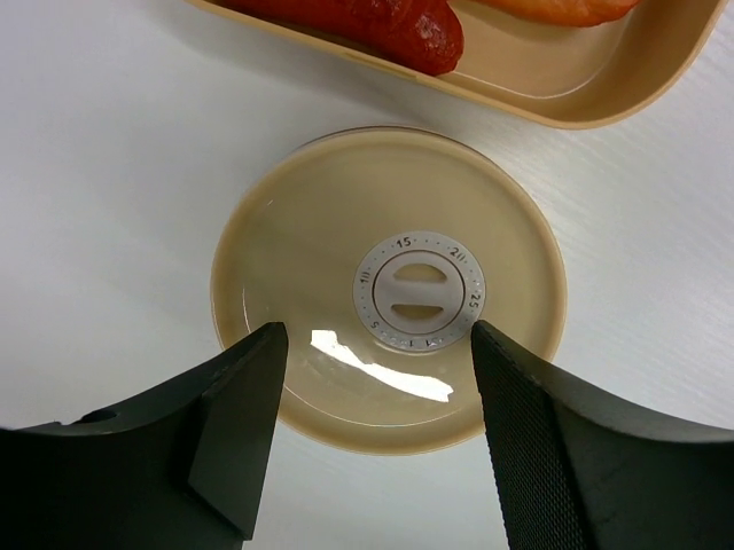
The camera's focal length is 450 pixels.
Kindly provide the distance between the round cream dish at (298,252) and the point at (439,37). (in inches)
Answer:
3.6 in.
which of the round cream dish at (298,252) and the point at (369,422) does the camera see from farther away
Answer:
The point at (369,422).
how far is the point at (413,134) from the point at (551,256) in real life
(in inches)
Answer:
2.2 in.
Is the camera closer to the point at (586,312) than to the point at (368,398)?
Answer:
No.
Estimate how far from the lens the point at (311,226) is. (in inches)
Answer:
5.4 in.
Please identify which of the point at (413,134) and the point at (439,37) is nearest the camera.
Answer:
The point at (413,134).
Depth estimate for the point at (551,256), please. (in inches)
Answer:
5.5 in.
